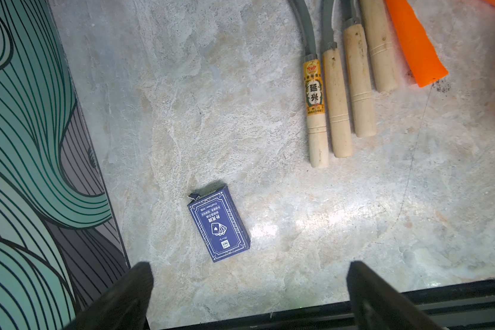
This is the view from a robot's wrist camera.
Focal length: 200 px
Were the photo reflected across its vertical midline, where would the labelled wooden-handled sickle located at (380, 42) end up, right or left?
left
Which vertical edge of the frame is the closest one to the labelled wooden-handled sickle, left or right?
right
